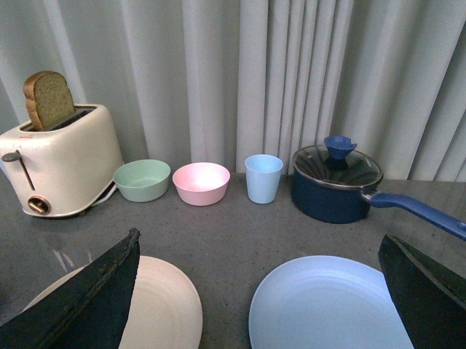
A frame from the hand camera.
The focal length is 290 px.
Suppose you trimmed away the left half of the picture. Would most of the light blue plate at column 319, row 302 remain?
yes
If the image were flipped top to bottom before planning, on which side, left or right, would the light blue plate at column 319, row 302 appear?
right
